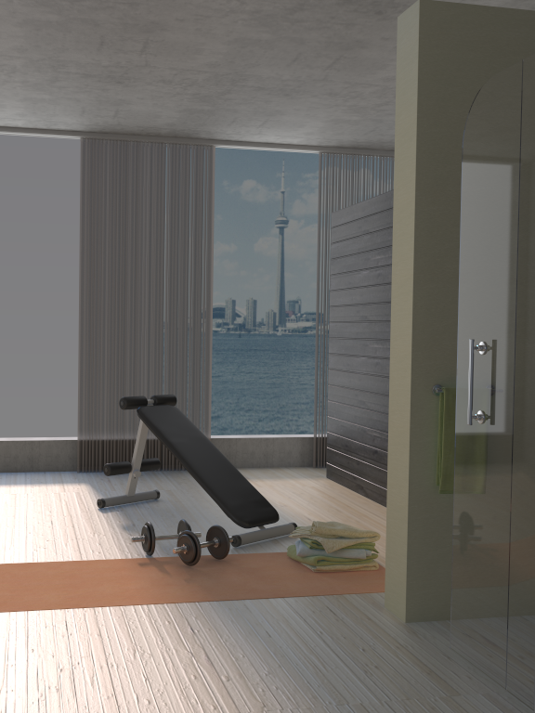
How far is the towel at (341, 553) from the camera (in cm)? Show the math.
Opposite edges: (294, 546), (373, 556)
Actual span ≈ 41.0 cm
Span in pixels = √((373 - 294)² + (556 - 546)²) = 80 px
Focal length ≈ 820 px
Distance from the camera = focal length · actual span / span in pixels = 820 · 41.0 / 80 = 420.2 cm
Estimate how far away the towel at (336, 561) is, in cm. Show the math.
Opposite edges: (287, 554), (375, 561)
Actual span ≈ 45.0 cm
Span in pixels = √((375 - 287)² + (561 - 554)²) = 88 px
Distance from the camera = focal length · actual span / span in pixels = 820 · 45.0 / 88 = 419.3 cm
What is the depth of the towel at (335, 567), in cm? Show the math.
Opposite edges: (308, 567), (379, 564)
Actual span ≈ 36.3 cm
Span in pixels = √((379 - 308)² + (567 - 564)²) = 71 px
Distance from the camera = focal length · actual span / span in pixels = 820 · 36.3 / 71 = 419.2 cm
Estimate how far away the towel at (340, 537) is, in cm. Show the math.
Opposite edges: (290, 534), (376, 543)
Actual span ≈ 44.3 cm
Span in pixels = √((376 - 290)² + (543 - 534)²) = 86 px
Distance from the camera = focal length · actual span / span in pixels = 820 · 44.3 / 86 = 422.4 cm
